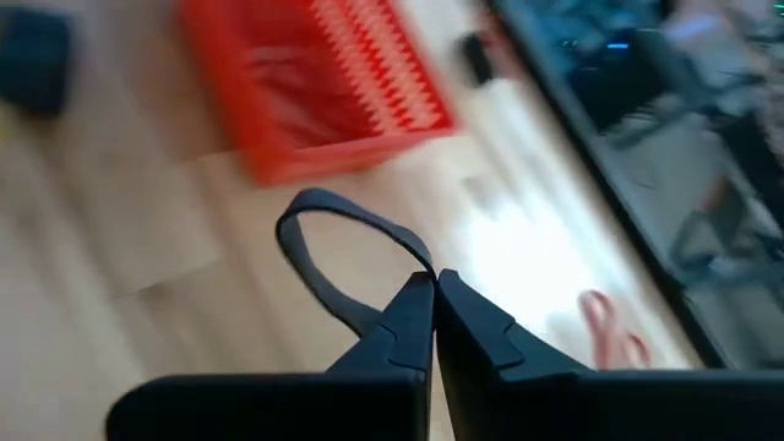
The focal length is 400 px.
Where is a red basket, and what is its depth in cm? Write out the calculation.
Position in the image: (331, 102)
Edges: (218, 106), (404, 30)
Apparent span = sqrt((404 - 218)**2 + (106 - 30)**2) = 201 px
Real span ~ 11.4 cm
Distance from the camera = focal length * real span / apparent span = 400 * 11.4 / 201 = 22.7 cm
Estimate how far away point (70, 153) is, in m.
0.161
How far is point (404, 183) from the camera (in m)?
0.262
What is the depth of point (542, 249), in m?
0.320
